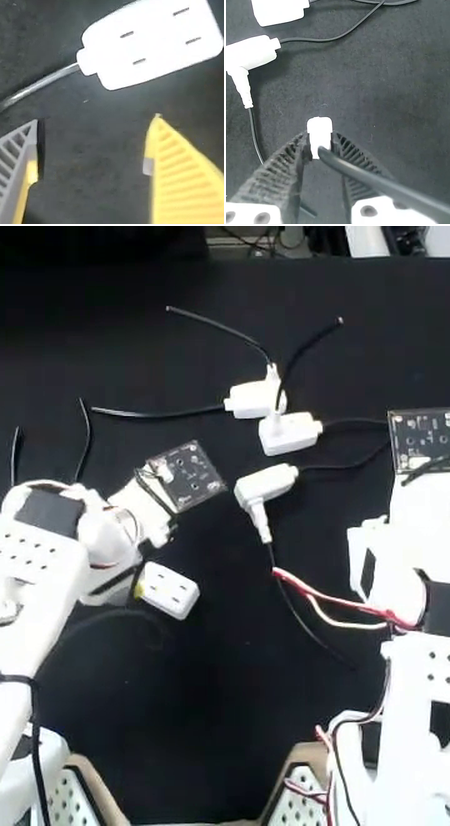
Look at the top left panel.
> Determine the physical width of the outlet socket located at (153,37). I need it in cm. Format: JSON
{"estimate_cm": 3.1}
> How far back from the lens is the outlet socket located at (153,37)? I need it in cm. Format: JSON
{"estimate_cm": 14.3}
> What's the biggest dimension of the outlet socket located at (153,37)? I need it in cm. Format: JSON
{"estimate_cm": 5.6}
